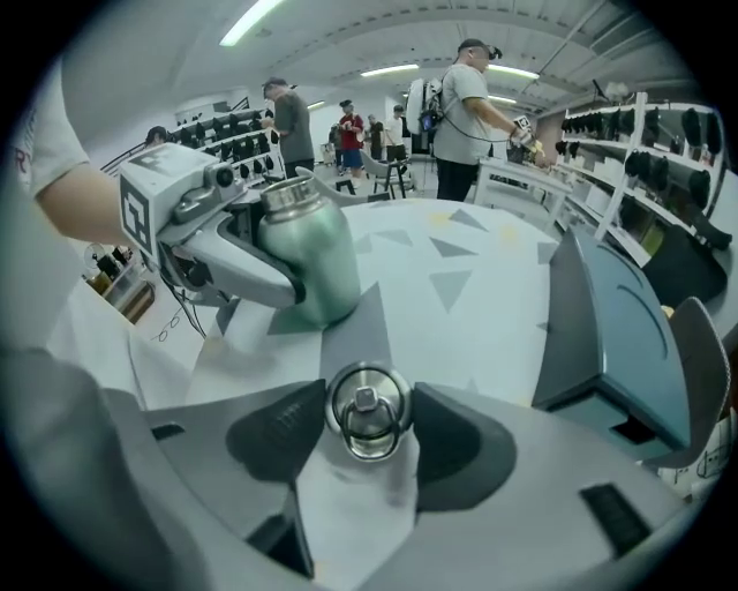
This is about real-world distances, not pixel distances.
Query: Please compute the straight-line distance between pixel (296,229) and pixel (271,268). Tell me briefly.
Result: They're about 1 inch apart.
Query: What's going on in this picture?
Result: In a bright workshop-like room, one gripper holds a steel lid with a ring while another is at a green metallic bottle on a table, with people and shelves in the background.
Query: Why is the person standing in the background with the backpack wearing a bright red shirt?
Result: The shirt on the person with the backpack is actually a light grey, not bright red.
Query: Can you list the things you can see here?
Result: I can see a green metallic bottle, a steel lid with a ring, two grippers, a blue-grey box-like object, a table with triangle patterns, chairs, white shelves holding dark items, and several people.
